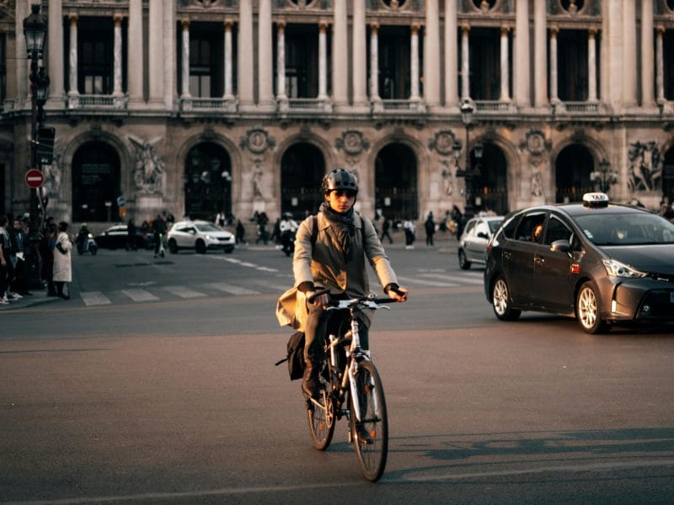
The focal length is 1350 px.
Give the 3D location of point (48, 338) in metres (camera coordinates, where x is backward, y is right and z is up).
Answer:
(-19.12, -4.08, -1.22)

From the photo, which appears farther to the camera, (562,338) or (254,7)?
(254,7)

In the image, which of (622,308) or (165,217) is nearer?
(622,308)

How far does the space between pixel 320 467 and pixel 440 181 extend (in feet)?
228

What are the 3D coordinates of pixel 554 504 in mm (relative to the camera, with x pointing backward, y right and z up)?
(-8094, 1303, -1510)

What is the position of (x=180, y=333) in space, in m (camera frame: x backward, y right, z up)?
(-19.80, -2.29, -1.19)

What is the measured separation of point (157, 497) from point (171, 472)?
77 centimetres

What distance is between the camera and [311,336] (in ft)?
31.5

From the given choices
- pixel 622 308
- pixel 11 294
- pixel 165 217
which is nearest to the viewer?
pixel 622 308

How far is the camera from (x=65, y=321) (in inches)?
899

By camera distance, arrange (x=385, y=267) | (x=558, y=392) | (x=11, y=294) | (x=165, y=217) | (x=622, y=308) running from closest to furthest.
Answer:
1. (x=385, y=267)
2. (x=558, y=392)
3. (x=622, y=308)
4. (x=11, y=294)
5. (x=165, y=217)

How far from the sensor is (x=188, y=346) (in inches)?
698

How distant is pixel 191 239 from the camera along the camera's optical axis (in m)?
61.1

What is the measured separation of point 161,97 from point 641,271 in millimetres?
59760

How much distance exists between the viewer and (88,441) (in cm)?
1041

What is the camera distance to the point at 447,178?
3083 inches

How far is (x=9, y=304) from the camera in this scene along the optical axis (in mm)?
27859

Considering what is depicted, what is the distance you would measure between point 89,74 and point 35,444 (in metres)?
71.5

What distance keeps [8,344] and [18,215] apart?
5729cm

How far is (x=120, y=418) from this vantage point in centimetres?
1152

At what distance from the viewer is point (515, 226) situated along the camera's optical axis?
21016 millimetres

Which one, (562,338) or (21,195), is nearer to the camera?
(562,338)

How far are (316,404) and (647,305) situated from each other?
29.9 ft
